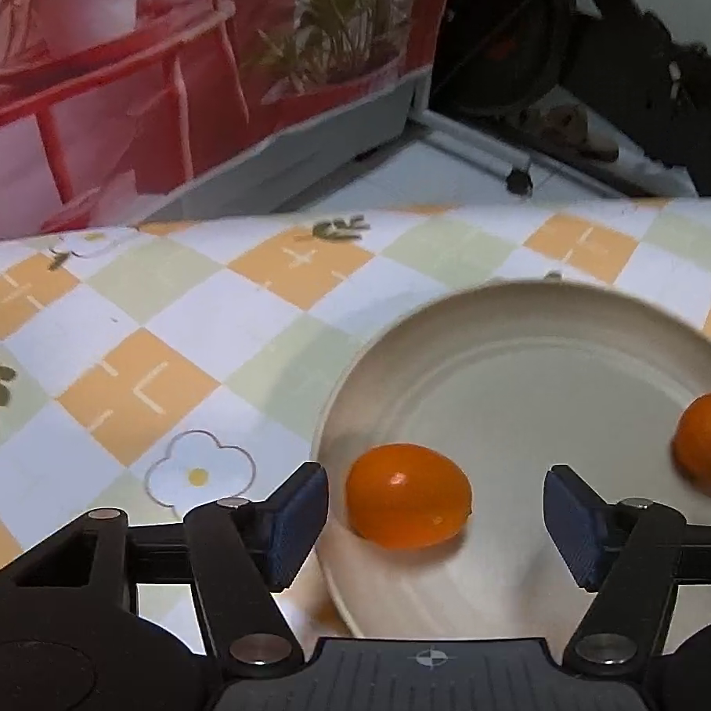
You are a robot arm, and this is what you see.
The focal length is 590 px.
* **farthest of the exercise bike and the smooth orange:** The exercise bike
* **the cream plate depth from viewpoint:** 25.0 centimeters
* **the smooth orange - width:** 4.2 centimeters
